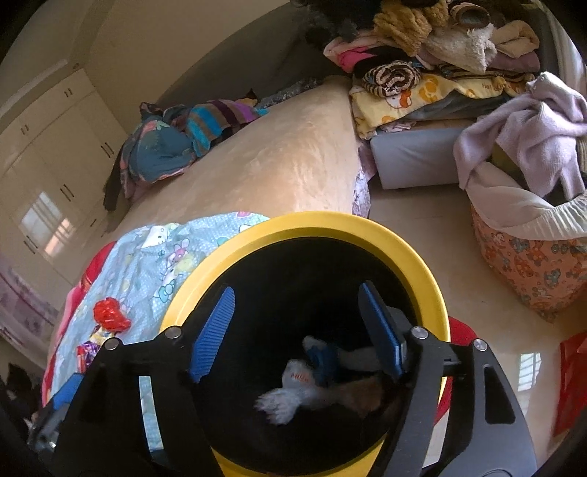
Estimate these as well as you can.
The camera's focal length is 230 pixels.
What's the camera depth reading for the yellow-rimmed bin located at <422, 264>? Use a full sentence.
The camera depth at the yellow-rimmed bin located at <422, 264> is 5.6 inches.
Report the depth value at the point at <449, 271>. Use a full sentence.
The point at <449, 271> appears at a camera distance of 21.9 inches.
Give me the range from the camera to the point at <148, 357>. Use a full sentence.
The distance between the lens and the point at <148, 357> is 2.4 inches.
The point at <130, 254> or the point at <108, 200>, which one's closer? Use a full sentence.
Of the point at <108, 200> and the point at <130, 254>, nearest the camera position is the point at <130, 254>.
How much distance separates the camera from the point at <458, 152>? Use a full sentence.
Relative to the camera, the point at <458, 152> sits at a depth of 17.3 inches.
